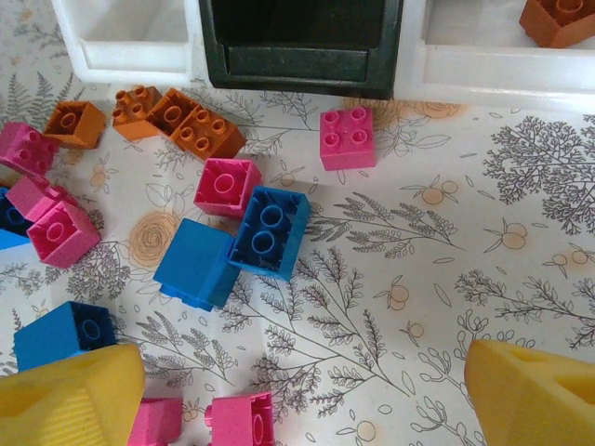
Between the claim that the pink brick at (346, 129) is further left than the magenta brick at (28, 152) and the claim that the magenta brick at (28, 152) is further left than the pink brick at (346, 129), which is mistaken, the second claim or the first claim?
The first claim.
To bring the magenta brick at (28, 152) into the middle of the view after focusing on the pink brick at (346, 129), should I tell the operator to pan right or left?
Left.
